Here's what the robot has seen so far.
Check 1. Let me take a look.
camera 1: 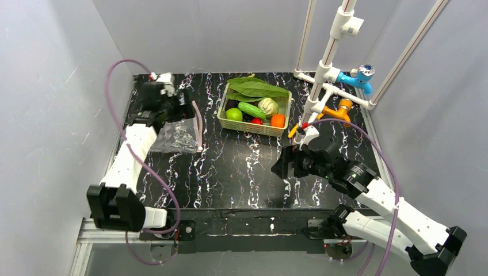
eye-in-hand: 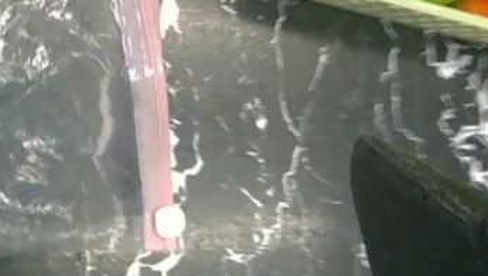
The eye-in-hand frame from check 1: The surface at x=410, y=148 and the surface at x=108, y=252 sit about 0.201 metres from each other.
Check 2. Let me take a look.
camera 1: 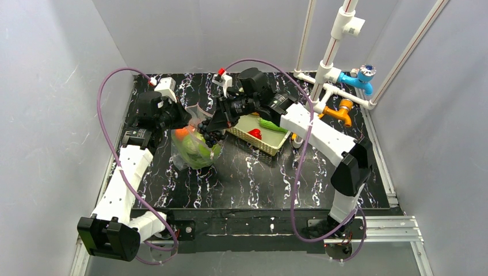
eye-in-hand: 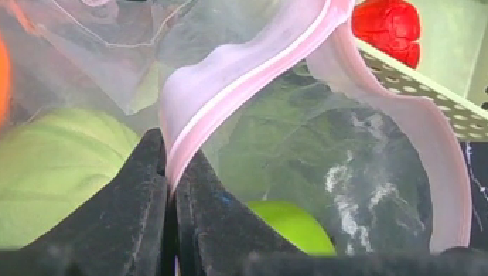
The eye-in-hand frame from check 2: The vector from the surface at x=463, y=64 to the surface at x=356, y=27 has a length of 0.133 metres.
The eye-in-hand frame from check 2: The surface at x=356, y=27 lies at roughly 0.411 metres from the camera.
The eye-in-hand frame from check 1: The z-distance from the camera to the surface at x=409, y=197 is 0.118 metres.
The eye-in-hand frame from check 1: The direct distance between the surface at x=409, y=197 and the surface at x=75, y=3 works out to 0.251 metres.
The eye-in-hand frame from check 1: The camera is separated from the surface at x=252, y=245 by 0.376 metres.
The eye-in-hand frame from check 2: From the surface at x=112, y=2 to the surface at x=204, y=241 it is 0.323 metres.
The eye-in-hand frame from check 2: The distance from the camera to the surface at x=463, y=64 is 0.500 metres.
